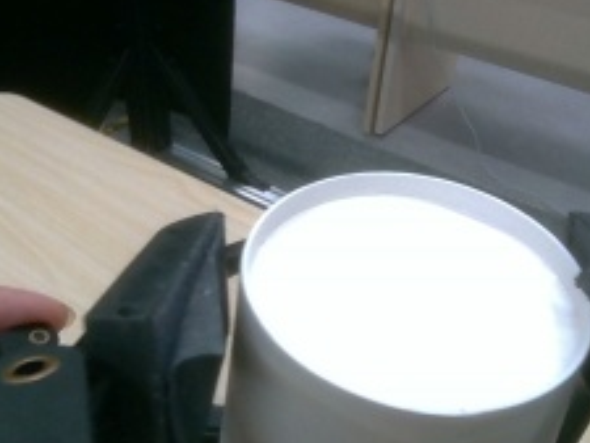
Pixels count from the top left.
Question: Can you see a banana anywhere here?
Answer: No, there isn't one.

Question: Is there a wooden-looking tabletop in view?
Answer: Yes, there is.

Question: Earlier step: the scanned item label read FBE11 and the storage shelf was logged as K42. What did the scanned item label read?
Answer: The scanned item label read FBE11.

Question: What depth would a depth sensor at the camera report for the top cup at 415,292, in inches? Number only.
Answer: 3.2

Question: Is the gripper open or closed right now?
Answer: Open, around a white container.

